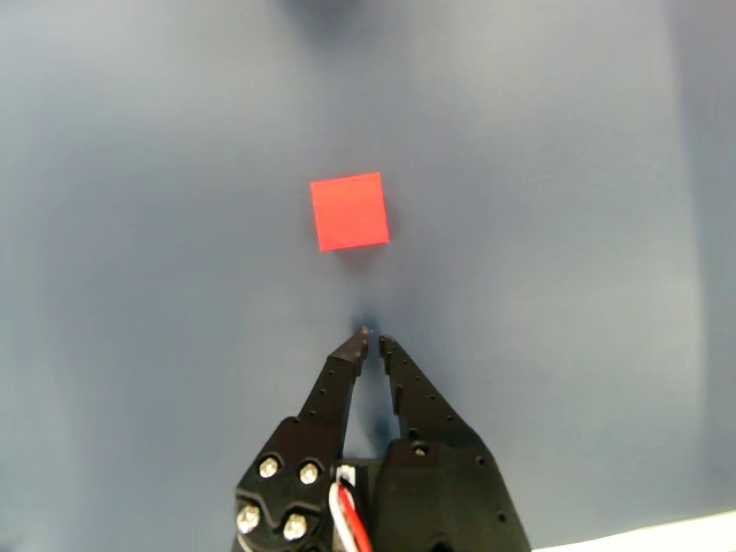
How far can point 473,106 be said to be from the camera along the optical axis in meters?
0.146

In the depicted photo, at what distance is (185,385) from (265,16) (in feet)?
0.696

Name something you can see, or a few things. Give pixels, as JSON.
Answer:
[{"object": "red cube", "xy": [350, 212]}]

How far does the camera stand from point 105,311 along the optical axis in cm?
16.4

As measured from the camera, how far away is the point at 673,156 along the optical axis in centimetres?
14.0

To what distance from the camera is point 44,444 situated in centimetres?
16.6

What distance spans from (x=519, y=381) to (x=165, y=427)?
0.654 ft

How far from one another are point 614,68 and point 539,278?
0.112 meters

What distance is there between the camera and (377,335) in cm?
15.4

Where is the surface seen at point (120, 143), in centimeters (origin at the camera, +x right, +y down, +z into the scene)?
(-13.8, -7.7, 16.2)

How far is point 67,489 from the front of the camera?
6.52 inches

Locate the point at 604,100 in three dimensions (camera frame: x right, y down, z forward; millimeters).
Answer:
(123, -88, 140)

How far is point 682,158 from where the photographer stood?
0.139 meters

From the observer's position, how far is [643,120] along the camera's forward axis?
139mm

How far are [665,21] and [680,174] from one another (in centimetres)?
7.9
